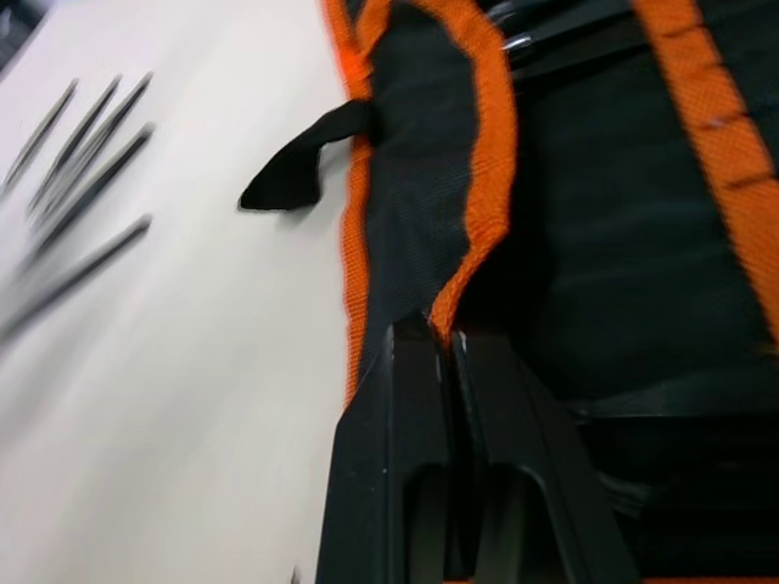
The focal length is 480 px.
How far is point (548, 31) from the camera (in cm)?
14.1
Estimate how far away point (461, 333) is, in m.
0.081
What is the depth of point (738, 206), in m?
0.095
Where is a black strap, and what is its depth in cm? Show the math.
Location: (285, 185)
Edges: (267, 209), (367, 101)
Span in the image = √((367 - 267)² + (209 - 101)²) = 147 px
Actual span ≈ 5.3 cm
Distance from the camera = focal length × actual span / span in the image = 480 × 5.3 / 147 = 17.3 cm
